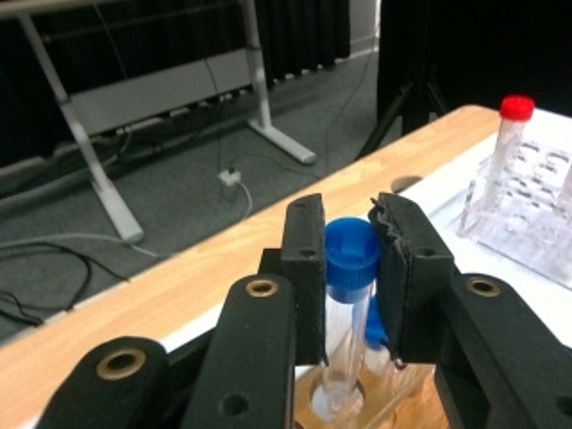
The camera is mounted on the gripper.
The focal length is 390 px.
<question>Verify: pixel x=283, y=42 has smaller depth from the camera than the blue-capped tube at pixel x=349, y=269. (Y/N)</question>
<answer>N</answer>
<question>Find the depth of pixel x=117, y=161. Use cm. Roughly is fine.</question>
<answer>~177 centimetres</answer>
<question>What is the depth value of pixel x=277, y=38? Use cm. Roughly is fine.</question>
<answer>~217 centimetres</answer>
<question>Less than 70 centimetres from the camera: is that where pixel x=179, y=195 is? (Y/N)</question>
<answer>N</answer>
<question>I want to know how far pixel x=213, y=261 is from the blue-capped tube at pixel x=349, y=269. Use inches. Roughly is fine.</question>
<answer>~12 inches</answer>
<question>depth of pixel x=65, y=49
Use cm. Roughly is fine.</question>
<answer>~160 centimetres</answer>
